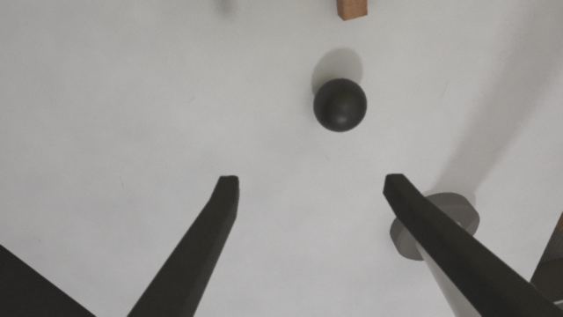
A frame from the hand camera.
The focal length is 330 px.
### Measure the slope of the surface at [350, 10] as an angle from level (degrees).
~0 degrees.

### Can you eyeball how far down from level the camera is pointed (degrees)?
~51 degrees.

